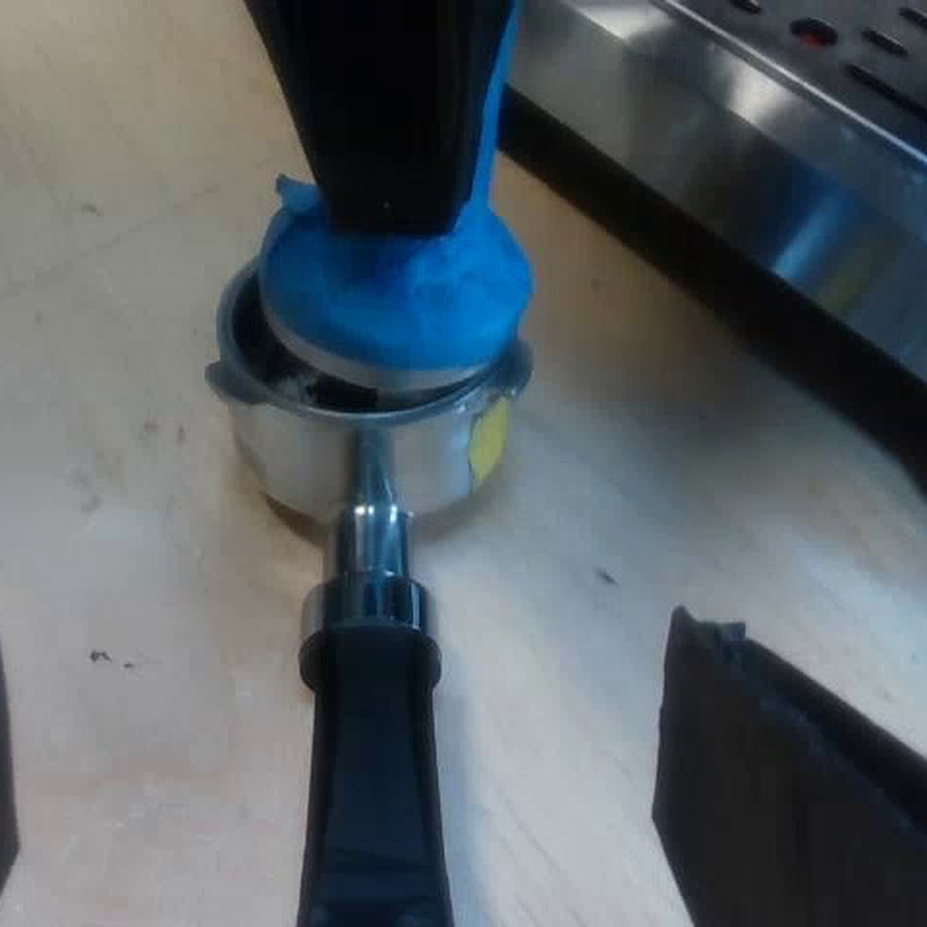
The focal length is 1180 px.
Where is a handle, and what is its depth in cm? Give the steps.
Position in the image: (375, 860)
Endpoints: (311, 776), (437, 776)
Span in the image = 437 − 311 = 126 px
Real span ≈ 2.1 cm
Depth = focal length × real span ÷ span in the image = 1180 × 2.1 ÷ 126 = 19.7 cm
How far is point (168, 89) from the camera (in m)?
0.339
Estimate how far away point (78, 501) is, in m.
0.253
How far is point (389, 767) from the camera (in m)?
0.192
